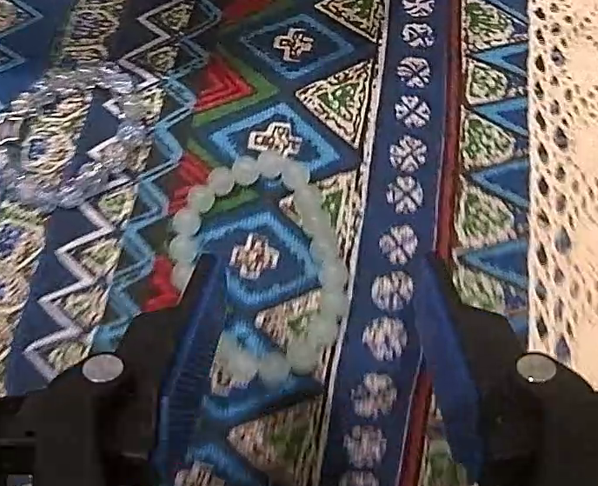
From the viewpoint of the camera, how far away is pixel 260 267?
0.156 metres

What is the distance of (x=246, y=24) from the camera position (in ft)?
0.590

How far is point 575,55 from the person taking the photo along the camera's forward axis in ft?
0.508

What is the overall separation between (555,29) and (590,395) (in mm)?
138

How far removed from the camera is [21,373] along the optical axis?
0.157m

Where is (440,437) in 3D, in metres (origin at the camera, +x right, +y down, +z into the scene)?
(0.037, 0.054, 0.135)

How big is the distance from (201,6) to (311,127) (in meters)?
0.069

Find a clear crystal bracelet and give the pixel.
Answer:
[74, 139]

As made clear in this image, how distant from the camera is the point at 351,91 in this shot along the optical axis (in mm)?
166

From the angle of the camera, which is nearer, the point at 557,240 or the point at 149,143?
the point at 557,240

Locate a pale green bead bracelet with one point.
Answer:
(261, 256)

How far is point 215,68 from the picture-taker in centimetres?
17.7

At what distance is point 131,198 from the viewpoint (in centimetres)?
16.8

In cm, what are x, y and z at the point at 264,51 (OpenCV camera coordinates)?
(-1.2, -6.5, 17.5)

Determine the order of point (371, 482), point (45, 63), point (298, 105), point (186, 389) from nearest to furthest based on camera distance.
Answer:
point (186, 389) → point (371, 482) → point (298, 105) → point (45, 63)

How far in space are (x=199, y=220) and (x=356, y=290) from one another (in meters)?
0.051

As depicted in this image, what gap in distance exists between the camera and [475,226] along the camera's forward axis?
149 mm

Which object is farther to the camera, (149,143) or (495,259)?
(149,143)

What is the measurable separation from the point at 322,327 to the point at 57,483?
96mm
